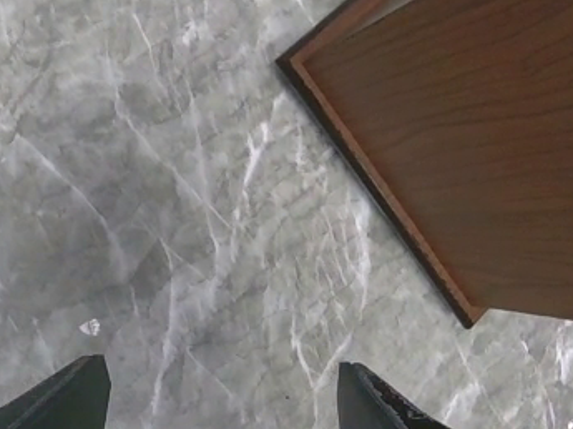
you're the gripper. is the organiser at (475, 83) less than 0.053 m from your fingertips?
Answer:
no
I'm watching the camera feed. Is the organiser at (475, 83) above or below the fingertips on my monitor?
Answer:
above
